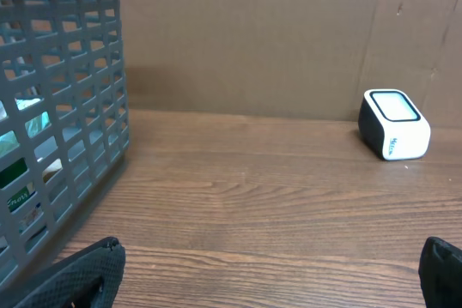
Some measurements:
In order to align with the grey basket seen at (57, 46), should the arm translate left or right?
Answer: left
The grey basket — how far ahead of the fingertips along the approach axis? Report lengths in inches.
Answer: 7.1
